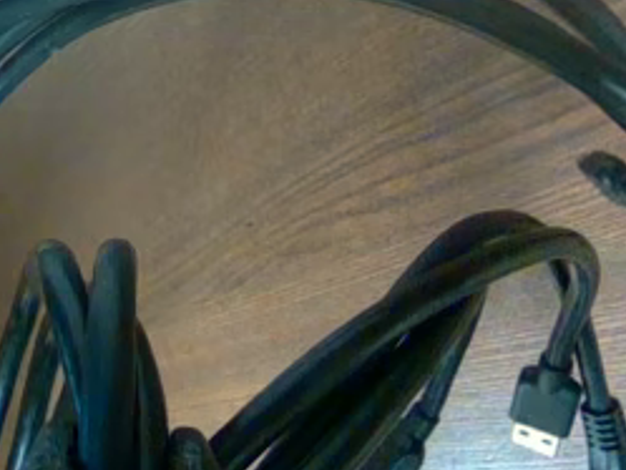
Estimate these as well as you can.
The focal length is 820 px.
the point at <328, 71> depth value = 39.0 cm
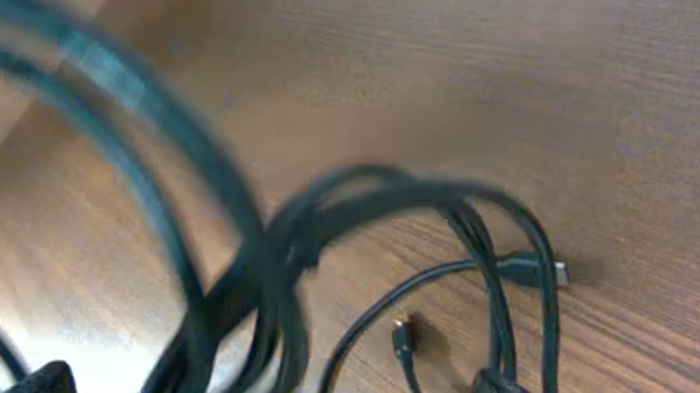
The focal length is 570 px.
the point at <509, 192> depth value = 38.6 cm
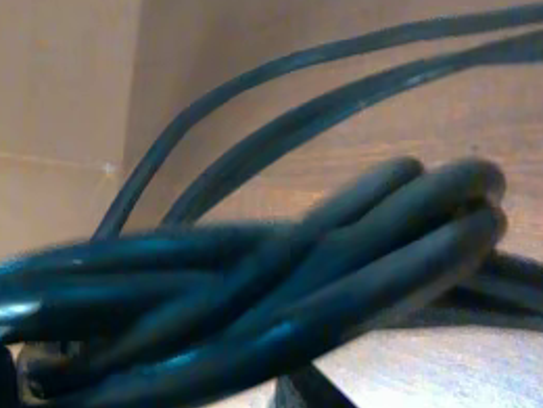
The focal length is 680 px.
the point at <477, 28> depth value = 45.3 cm
